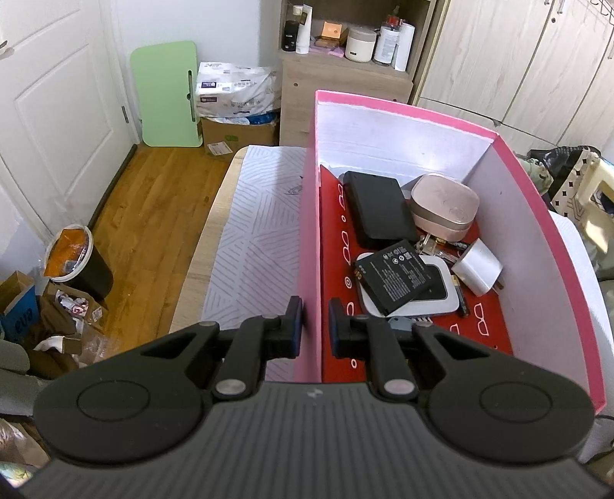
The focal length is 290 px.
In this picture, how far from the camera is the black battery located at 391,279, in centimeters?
22.7 cm
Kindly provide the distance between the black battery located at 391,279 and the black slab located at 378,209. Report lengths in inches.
2.8 in
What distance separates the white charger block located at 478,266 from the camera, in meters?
0.243 m
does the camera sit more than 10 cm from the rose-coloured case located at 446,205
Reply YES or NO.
YES
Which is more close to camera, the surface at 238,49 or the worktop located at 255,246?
The worktop located at 255,246
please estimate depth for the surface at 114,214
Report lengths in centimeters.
106.7 cm
